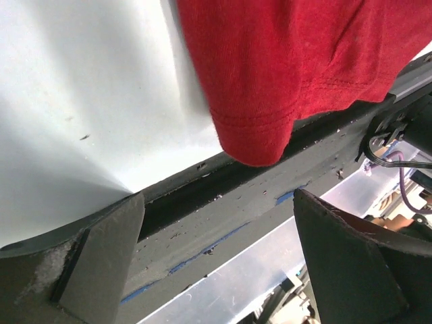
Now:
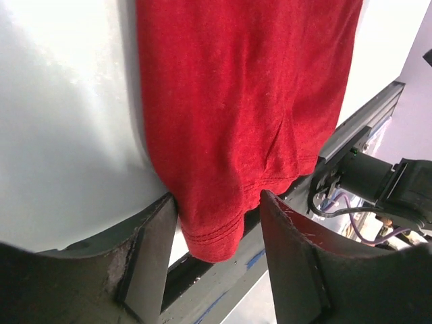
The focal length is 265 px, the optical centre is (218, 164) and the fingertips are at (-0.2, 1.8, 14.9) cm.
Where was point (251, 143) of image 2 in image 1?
[323, 7]
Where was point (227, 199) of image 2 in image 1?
[283, 76]
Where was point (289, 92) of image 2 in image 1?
out of view
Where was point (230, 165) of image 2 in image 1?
[289, 29]
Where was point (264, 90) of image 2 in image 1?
out of view
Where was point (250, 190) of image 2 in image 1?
[304, 89]
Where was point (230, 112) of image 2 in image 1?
out of view
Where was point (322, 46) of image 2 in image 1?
out of view
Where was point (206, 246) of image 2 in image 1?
[244, 137]
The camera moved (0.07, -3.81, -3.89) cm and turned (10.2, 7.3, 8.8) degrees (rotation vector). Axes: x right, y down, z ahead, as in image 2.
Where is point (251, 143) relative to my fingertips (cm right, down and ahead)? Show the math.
Match in image 1: (323, 7)
Lens distortion: small
With the camera's turn undone = (323, 7) rotated by (-10.2, -7.3, -8.8) degrees = (260, 59)
Shift in y = 59 - 143 = -84 px
Pixels from centre = 59 - 164 = -105 px
Depth = (focal length * move down - pixels from centre * move ahead) / shift = (265 * (-3.81) - (-105) * (-3.89)) / (-84) = (-1009.65 - 408.45) / (-84) = -1418.1 / (-84) = 16.9 cm
Right of the camera = (x - centre x) * depth / focal length = (251 - 218) * 16.9 / 265 = 2.1 cm
Down from the camera = (y - centre y) * depth / focal length = (143 - 164) * 16.9 / 265 = -1.3 cm
Offset = (right, down, depth) - fingertips = (2.1, -1.3, 16.9) - (-0.2, 1.8, 14.9) = (2.3, -3.1, 2.0) cm
Would the fingertips close on that exact spot? no
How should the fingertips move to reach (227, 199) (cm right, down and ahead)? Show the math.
Match in image 1: (283, 76)
Lens distortion: small
With the camera's turn undone = (283, 76) rotated by (-10.2, -7.3, -8.8) degrees = (236, 121)
Shift in y = 121 - 199 = -78 px
Pixels from centre = 121 - 164 = -43 px
Depth = (focal length * move down - pixels from centre * move ahead) / shift = (265 * (-3.81) - (-43) * (-3.89)) / (-78) = (-1009.65 - 167.27) / (-78) = -1176.92 / (-78) = 15.1 cm
Right of the camera = (x - centre x) * depth / focal length = (227 - 218) * 15.1 / 265 = 0.5 cm
Down from the camera = (y - centre y) * depth / focal length = (199 - 164) * 15.1 / 265 = 2.0 cm
Offset = (right, down, depth) - fingertips = (0.5, 2.0, 15.1) - (-0.2, 1.8, 14.9) = (0.7, 0.2, 0.2) cm
Would the fingertips close on that exact spot? yes
